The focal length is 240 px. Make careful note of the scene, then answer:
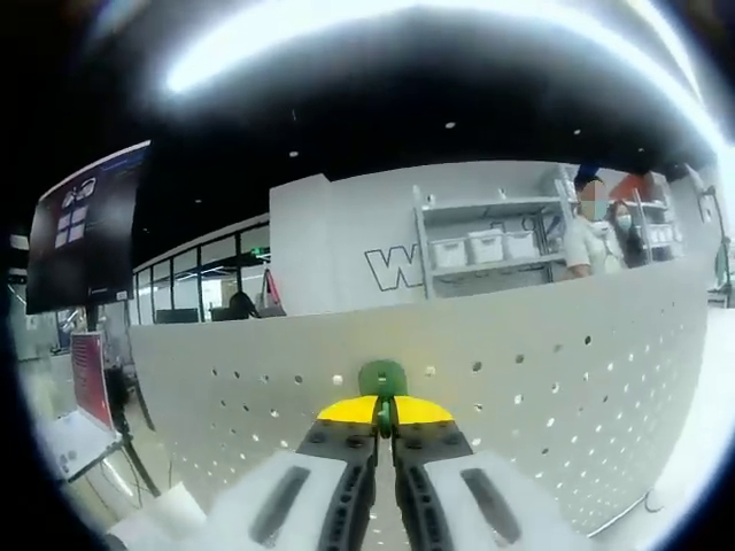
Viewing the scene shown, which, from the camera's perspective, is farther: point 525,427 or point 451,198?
point 451,198

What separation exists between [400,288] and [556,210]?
2.036 m

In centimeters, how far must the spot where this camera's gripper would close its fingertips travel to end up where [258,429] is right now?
11.1

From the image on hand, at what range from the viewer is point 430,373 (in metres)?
0.119

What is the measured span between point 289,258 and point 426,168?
192.2 cm

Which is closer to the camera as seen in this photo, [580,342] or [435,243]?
[580,342]

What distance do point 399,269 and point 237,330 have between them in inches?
98.38

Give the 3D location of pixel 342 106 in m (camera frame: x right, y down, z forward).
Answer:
(-0.343, -1.554, 1.714)

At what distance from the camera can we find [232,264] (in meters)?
3.518

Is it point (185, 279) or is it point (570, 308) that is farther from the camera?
point (185, 279)

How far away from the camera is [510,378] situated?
0.369 ft

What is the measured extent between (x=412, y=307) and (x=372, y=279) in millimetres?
2520

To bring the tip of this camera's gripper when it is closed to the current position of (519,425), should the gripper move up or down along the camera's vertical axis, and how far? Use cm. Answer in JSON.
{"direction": "down", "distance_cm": 3.1}

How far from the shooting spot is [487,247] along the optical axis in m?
1.908

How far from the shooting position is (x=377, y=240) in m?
2.665

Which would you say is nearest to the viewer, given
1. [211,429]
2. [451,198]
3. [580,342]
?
[580,342]

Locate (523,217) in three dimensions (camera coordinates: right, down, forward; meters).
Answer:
(1.632, -0.747, 2.398)

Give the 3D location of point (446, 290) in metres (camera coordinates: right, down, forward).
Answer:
(0.646, 0.089, 2.380)

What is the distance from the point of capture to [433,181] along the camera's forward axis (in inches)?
103.50

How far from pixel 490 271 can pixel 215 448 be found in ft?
7.863

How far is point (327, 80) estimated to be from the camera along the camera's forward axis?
1396 millimetres

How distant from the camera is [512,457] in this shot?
0.109 meters

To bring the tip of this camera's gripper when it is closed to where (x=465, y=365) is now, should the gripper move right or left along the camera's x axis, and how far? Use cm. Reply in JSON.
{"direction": "right", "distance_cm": 3.2}

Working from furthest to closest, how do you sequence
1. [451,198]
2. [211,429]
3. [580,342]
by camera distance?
[451,198], [211,429], [580,342]

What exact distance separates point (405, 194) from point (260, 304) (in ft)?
6.751

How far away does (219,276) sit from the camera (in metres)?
3.555

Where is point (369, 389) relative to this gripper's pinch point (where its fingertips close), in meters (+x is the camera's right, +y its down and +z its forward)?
(-0.018, 0.001, -0.009)
